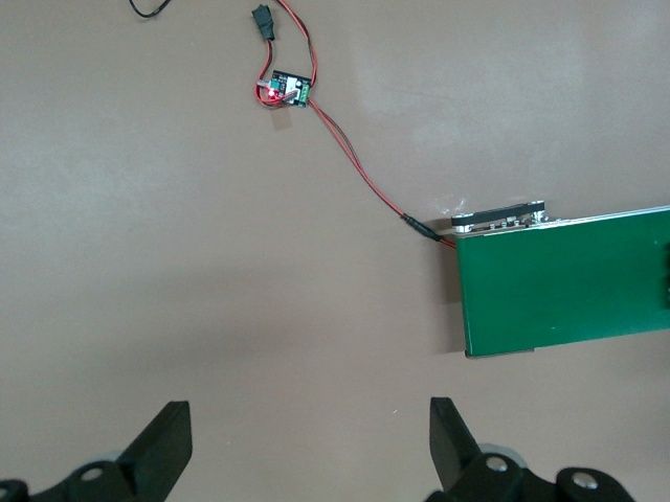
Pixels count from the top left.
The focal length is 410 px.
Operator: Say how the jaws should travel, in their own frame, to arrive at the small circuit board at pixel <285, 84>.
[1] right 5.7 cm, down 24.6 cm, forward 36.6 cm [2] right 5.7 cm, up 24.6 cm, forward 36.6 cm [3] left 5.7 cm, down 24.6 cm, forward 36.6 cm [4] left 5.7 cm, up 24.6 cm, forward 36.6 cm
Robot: 4
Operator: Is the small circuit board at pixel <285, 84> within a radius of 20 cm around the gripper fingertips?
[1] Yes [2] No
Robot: 2
